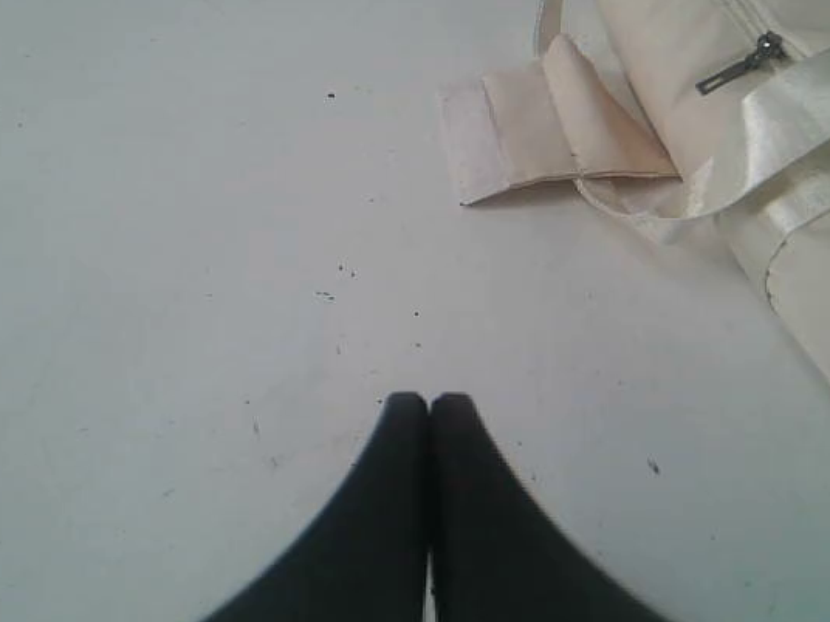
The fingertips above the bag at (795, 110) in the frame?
No.
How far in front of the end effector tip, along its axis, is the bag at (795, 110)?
The remaining forward travel before the fingers are even with the bag at (795, 110) is 16 centimetres.
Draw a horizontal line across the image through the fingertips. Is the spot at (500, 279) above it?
Yes.
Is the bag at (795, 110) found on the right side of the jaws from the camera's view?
Yes
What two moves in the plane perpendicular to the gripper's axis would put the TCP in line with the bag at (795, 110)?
Aligning the claw with the bag at (795, 110) in gripper coordinates takes 13 centimetres right and 2 centimetres up.
